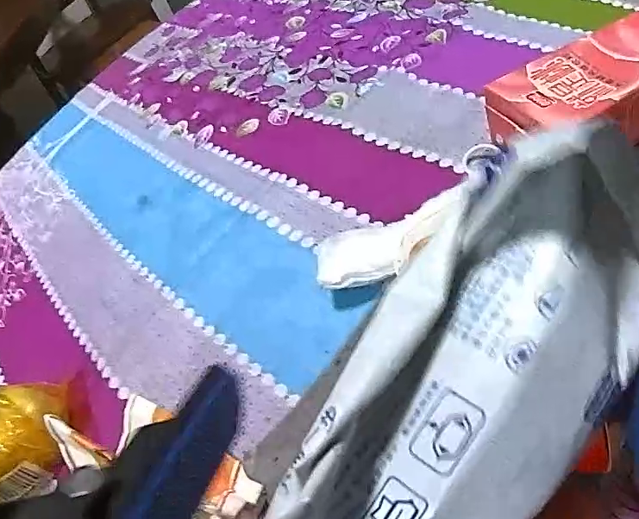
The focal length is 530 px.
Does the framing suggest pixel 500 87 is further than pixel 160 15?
No

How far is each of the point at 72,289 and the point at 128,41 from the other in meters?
1.175

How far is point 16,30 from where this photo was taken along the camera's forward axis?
2.563 ft

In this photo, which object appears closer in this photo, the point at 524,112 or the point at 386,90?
the point at 524,112

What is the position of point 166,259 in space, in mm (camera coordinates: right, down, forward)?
(-85, 1, 286)

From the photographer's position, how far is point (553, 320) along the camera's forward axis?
0.084 m

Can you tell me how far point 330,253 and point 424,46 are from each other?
181 mm

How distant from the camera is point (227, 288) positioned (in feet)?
0.844

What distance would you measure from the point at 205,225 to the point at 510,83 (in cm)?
17.6

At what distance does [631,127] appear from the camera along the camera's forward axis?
0.671ft

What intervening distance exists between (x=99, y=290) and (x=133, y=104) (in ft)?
0.623

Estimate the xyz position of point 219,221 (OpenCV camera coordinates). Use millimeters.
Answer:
(-55, -20, 288)

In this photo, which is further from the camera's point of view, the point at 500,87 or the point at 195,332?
the point at 195,332

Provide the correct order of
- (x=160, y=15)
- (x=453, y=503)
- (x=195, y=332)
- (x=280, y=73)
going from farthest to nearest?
(x=160, y=15) → (x=280, y=73) → (x=195, y=332) → (x=453, y=503)

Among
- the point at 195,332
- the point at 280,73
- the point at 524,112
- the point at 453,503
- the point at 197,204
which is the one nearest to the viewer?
the point at 453,503

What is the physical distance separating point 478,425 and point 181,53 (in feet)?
1.457

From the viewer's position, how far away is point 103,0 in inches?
74.46

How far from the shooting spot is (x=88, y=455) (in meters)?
0.185

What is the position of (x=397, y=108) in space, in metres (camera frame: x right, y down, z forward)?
(0.044, -0.088, 0.296)

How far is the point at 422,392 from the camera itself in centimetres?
8.8

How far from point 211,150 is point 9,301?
0.591ft

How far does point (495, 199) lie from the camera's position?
0.089 m

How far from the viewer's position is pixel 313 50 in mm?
367
